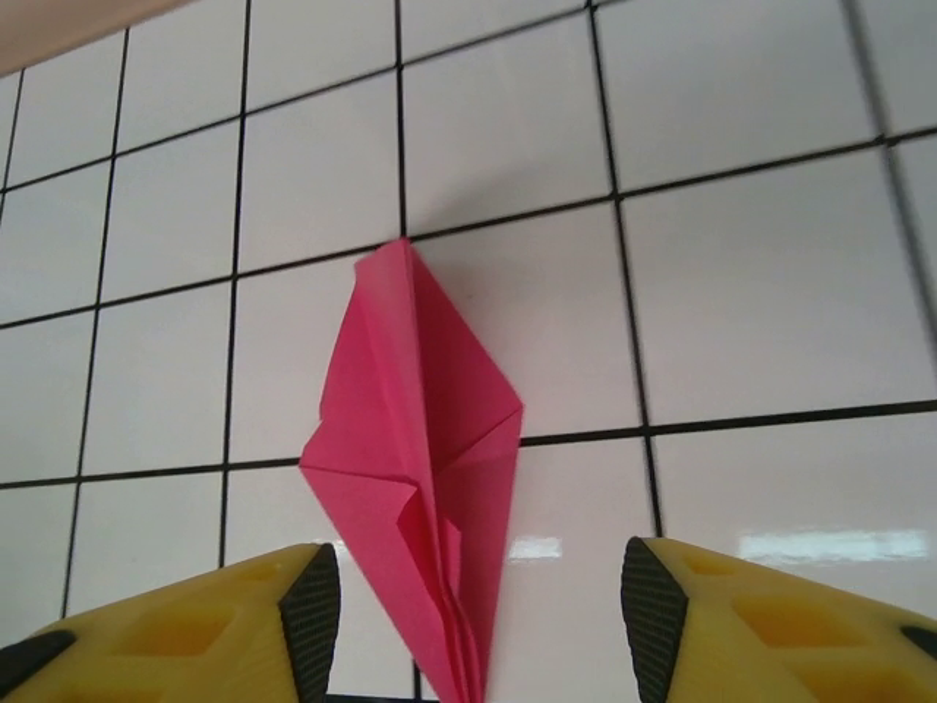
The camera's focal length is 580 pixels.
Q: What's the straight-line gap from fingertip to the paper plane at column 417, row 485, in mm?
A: Looks like 142 mm.
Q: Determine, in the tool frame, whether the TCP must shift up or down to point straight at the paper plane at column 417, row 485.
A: Move down.
